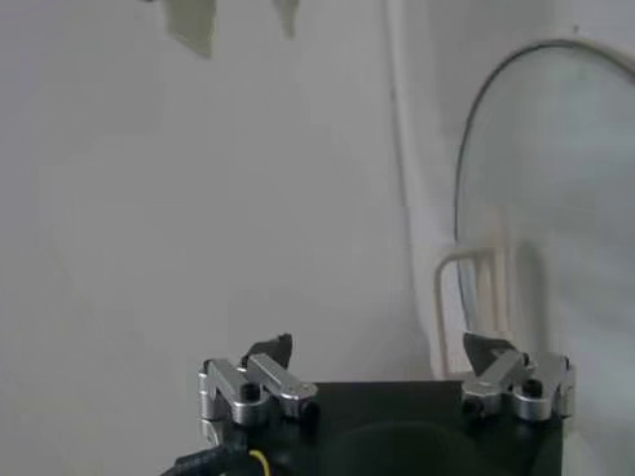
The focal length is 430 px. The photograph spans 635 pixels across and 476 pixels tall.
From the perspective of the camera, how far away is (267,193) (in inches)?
24.18

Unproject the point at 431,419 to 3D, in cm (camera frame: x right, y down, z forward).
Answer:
(4.0, 6.4, 14.7)

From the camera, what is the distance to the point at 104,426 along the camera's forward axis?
703mm

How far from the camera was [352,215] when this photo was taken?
61.9 centimetres

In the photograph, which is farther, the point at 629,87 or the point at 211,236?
the point at 211,236

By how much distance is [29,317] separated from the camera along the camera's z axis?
25.78 inches

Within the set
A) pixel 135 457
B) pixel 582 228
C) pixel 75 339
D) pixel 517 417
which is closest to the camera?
pixel 517 417

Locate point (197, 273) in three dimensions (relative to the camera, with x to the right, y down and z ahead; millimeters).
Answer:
(-175, 53, 643)

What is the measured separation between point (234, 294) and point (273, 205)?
0.488ft

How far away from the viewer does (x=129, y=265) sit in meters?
0.64

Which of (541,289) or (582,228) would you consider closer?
(582,228)

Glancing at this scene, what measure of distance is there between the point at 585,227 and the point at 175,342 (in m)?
0.61

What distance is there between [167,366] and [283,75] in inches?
18.50

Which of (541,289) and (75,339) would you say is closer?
(541,289)

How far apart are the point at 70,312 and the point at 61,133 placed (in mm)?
257

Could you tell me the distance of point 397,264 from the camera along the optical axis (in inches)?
25.00

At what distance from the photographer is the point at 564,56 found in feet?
0.63

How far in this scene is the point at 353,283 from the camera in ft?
2.11

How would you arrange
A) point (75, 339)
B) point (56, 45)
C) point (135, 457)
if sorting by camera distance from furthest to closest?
point (135, 457) → point (75, 339) → point (56, 45)

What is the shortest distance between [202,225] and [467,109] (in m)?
0.42

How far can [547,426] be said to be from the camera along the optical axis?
5.50 inches

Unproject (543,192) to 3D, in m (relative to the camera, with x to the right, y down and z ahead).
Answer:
(0.124, -0.025, 0.222)

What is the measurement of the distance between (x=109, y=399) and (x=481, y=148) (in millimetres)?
675
